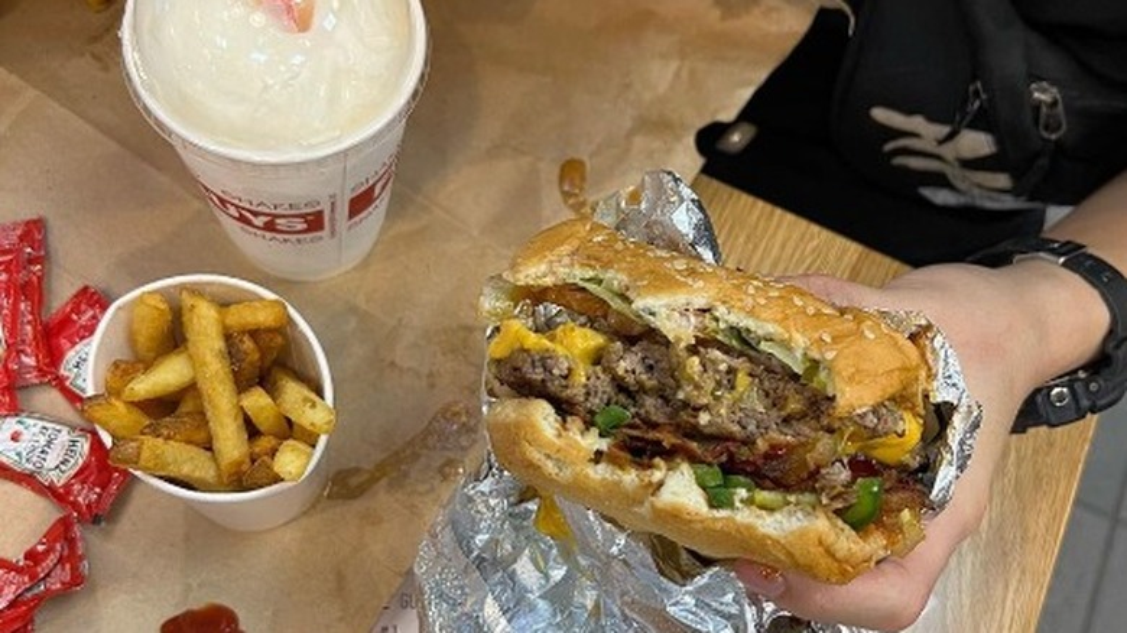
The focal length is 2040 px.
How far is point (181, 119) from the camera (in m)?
0.687
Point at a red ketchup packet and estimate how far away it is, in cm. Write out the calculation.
Position in the image: (74, 341)
Edge pixels: (65, 396), (83, 286)
Apparent span = sqrt((83 - 65)**2 + (396 - 286)**2) = 111 px
True span ~ 4.1 cm
Distance from the camera = focal length * true span / apparent span = 2040 * 4.1 / 111 = 75.4 cm
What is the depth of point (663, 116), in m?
0.829
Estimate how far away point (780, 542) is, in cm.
57.4
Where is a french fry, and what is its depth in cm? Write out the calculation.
Position in the image: (216, 383)
Edge pixels: (194, 291), (237, 481)
Apparent span = sqrt((237 - 194)**2 + (481 - 291)**2) = 195 px
True span ~ 6.5 cm
Distance from the camera = focal length * true span / apparent span = 2040 * 6.5 / 195 = 68.0 cm
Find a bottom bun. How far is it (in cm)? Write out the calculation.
Position in the image: (672, 500)
Edge pixels: (490, 434), (869, 567)
Apparent span = sqrt((869 - 490)**2 + (567 - 434)**2) = 402 px
True span ~ 11.4 cm
Distance from the camera = focal length * true span / apparent span = 2040 * 11.4 / 402 = 57.9 cm
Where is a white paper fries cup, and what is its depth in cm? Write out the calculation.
Position in the image: (295, 356)
Edge pixels: (150, 283), (295, 518)
Apparent span = sqrt((295 - 150)**2 + (518 - 283)**2) = 276 px
True span ~ 9.6 cm
Distance from the camera = focal length * true span / apparent span = 2040 * 9.6 / 276 = 71.0 cm
